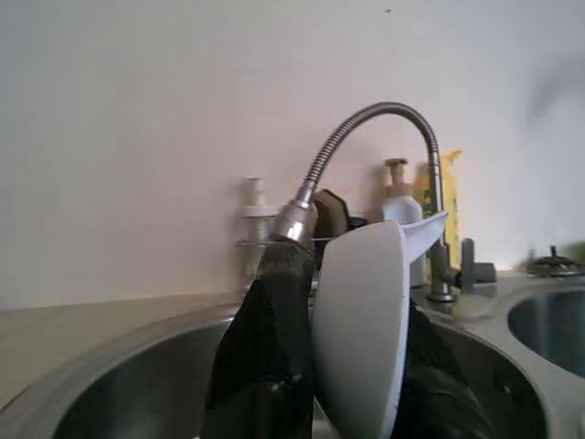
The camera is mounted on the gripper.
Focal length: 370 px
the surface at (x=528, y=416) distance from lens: 272 mm
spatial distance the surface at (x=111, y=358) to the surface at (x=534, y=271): 592 mm
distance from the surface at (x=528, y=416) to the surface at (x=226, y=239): 442 mm
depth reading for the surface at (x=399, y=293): 62 mm
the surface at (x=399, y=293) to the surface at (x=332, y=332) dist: 14 mm
